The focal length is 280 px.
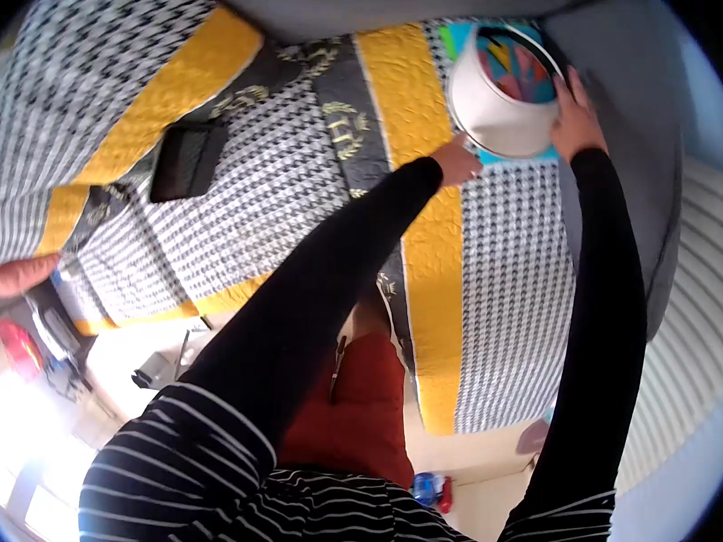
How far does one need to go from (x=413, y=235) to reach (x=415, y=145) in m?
0.20

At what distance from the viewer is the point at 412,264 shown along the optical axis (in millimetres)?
632

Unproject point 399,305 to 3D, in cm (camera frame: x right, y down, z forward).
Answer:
(9.4, 8.6, 69.0)

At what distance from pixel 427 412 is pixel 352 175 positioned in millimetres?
836

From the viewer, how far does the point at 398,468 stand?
1.419 feet

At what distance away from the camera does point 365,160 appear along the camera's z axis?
0.54 m

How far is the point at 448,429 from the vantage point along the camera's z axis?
92.6cm

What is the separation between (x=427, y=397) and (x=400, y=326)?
13.04 inches

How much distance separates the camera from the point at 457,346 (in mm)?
719

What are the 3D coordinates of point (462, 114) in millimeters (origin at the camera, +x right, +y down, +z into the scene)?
(188, -288, 430)

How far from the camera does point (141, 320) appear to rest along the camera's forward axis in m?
0.76

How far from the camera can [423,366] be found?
2.549ft

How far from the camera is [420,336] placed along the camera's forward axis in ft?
2.38

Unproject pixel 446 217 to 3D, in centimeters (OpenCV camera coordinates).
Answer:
(18.2, -11.6, 57.2)

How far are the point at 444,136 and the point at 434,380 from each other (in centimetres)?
68.4

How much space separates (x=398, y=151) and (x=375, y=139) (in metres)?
0.05

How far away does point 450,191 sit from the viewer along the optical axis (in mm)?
543
